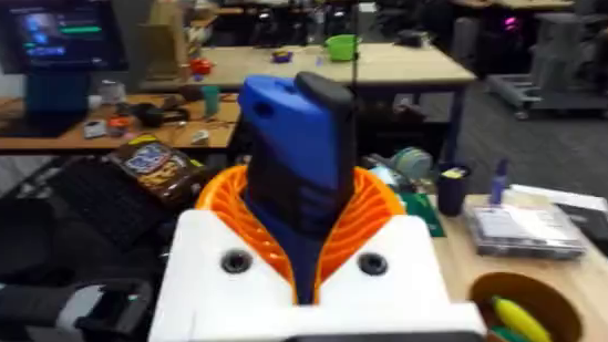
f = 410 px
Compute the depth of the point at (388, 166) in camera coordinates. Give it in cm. 119
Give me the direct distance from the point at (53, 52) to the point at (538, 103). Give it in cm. 389
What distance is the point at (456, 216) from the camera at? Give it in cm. 90
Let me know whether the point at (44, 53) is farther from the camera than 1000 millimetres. yes
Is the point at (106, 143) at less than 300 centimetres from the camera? yes
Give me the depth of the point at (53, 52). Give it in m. 1.63
